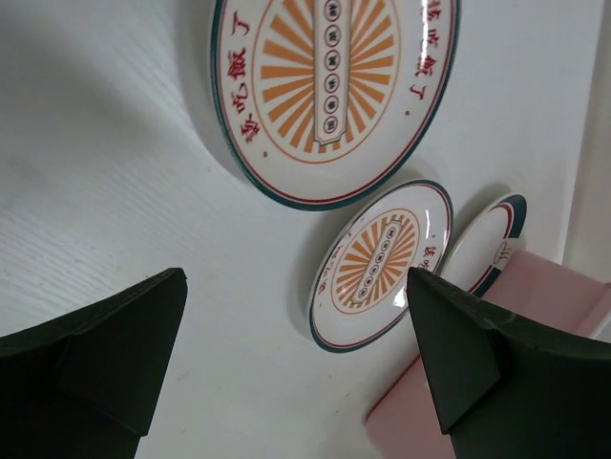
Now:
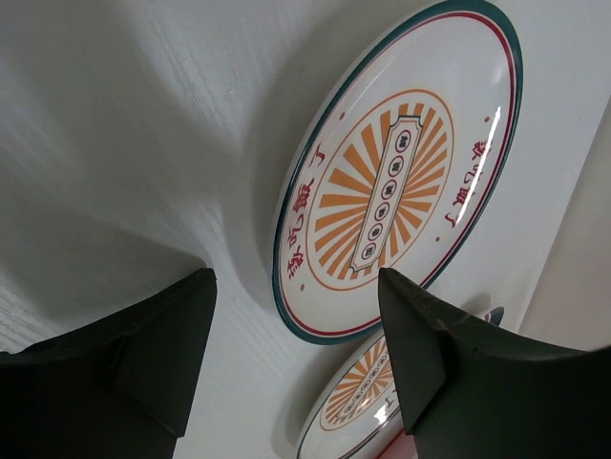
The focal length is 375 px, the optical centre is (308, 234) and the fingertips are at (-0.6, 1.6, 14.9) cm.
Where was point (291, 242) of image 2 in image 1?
[239, 108]
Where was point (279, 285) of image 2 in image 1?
[234, 145]
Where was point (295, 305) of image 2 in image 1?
[262, 170]
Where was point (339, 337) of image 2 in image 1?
[325, 204]
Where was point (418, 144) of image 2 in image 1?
[352, 12]
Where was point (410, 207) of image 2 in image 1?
[364, 79]
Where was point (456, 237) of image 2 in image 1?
[427, 108]
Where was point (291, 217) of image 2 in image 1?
[230, 83]
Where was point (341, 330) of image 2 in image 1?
[325, 198]
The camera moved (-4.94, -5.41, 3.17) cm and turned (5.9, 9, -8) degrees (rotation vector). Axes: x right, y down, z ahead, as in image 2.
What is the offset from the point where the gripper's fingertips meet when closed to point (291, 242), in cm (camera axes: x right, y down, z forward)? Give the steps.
Match in image 1: (239, 108)
Lens distortion: small
Corrected for the turn = (239, 108) rotated by (-5.9, -9, 8) degrees = (195, 133)
Shift in y = 133 − 242 = -109 px
Pixels from centre = 133 − 234 = -101 px
Depth = (focal length × move down − pixels from centre × move ahead) ÷ shift = (375 × (-5.41) − (-101) × 3.17) ÷ (-109) = (-2028.75 − (-320.17)) ÷ (-109) = -1708.58 ÷ (-109) = 15.7 cm
Right of the camera = (x − centre x) × depth ÷ focal length = (291 − 308) × 15.7 ÷ 375 = -0.7 cm
Down from the camera = (y − centre y) × depth ÷ focal length = (242 − 234) × 15.7 ÷ 375 = 0.3 cm
From the fingertips = (right, down, depth) − fingertips = (-0.7, 0.3, 15.7) − (-0.6, 1.6, 14.9) = (-0.1, -1.3, 0.8) cm
Between the fingers? maybe
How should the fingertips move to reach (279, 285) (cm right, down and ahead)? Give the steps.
Match in image 1: (234, 145)
Lens distortion: small
Corrected for the turn = (234, 145) rotated by (-5.9, -9, 8) degrees = (184, 168)
Shift in y = 168 − 285 = -117 px
Pixels from centre = 168 − 234 = -66 px
Depth = (focal length × move down − pixels from centre × move ahead) ÷ shift = (375 × (-5.41) − (-66) × 3.17) ÷ (-117) = (-2028.75 − (-209.22)) ÷ (-117) = -1819.53 ÷ (-117) = 15.6 cm
Right of the camera = (x − centre x) × depth ÷ focal length = (279 − 308) × 15.6 ÷ 375 = -1.2 cm
Down from the camera = (y − centre y) × depth ÷ focal length = (285 − 234) × 15.6 ÷ 375 = 2.1 cm
From the fingertips = (right, down, depth) − fingertips = (-1.2, 2.1, 15.6) − (-0.6, 1.6, 14.9) = (-0.6, 0.5, 0.7) cm
Between the fingers? yes
